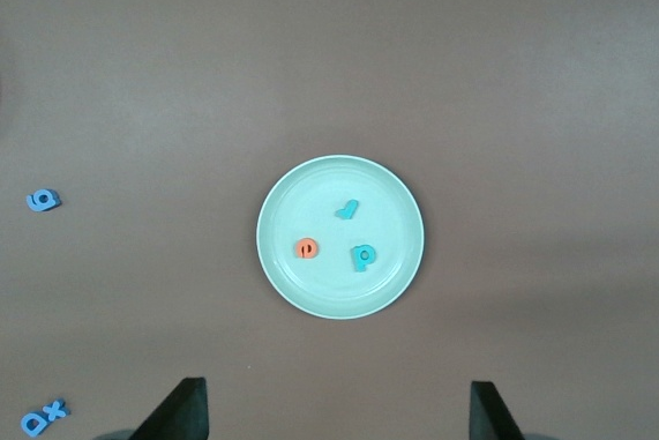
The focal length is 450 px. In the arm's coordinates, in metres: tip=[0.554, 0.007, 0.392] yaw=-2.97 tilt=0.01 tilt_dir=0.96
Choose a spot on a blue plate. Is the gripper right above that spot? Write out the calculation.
Blue plate: pixel (339, 226)
Spot straight below the gripper: (363, 236)
Offset right in the picture ≈ -0.029 m
Offset up in the picture ≈ 0.013 m
Picture right, in the arm's axes = (cos(yaw), sin(yaw)) = (cos(-2.97), sin(-2.97)) = (-0.985, -0.171)
Picture up, in the arm's axes = (-sin(yaw), cos(yaw)) = (0.171, -0.985)
Move = offset right × picture right + offset up × picture up = -0.029 × (-0.985, -0.171) + 0.013 × (0.171, -0.985) = (0.031, -0.008) m
Goal = tip + move = (0.554, 0.007) + (0.031, -0.008) = (0.585, -0.001) m
Length of the move = √(0.031² + (-0.008)²) = 0.032 m
Lined up (within 0.02 m)? 0.032 ≥ 0.02, so no
